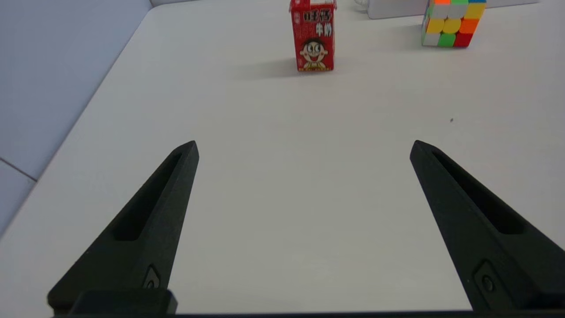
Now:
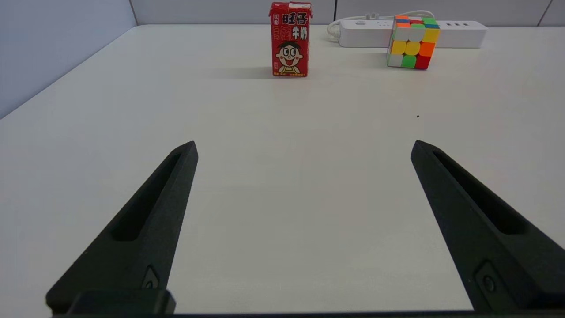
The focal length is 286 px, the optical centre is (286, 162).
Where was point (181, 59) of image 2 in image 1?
[203, 54]
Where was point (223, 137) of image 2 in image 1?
[255, 159]
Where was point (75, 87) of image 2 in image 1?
[111, 102]
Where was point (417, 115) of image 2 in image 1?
[451, 119]
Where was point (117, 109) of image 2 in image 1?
[154, 129]
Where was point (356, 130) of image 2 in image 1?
[385, 143]
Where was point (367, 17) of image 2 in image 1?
out of view
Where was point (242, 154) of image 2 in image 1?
[274, 180]
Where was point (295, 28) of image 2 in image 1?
[319, 25]
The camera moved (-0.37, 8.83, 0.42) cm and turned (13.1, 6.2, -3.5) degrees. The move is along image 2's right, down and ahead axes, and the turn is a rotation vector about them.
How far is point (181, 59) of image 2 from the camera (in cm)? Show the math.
In image 1: (203, 54)
Lens distortion: small
With the camera's turn undone = (203, 54) rotated by (-13.1, -6.2, 3.5) degrees = (179, 116)
Shift in y = 116 − 59 = 57 px
Pixels from centre = 116 − 162 = -46 px
Depth = (focal length × move down − pixels from centre × move ahead) / shift = (286 × 8.83 − (-46) × 0.42) / 57 = (2525.38 − (-19.32)) / 57 = 2544.7 / 57 = 44.6 cm
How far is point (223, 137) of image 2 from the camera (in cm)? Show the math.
In image 1: (255, 159)
Lens distortion: small
With the camera's turn undone = (255, 159) rotated by (-13.1, -6.2, 3.5) degrees = (220, 223)
Shift in y = 223 − 137 = 86 px
Pixels from centre = 223 − 162 = 61 px
Depth = (focal length × move down − pixels from centre × move ahead) / shift = (286 × 8.83 − 61 × 0.42) / 86 = (2525.38 − 25.62) / 86 = 2499.76 / 86 = 29.1 cm
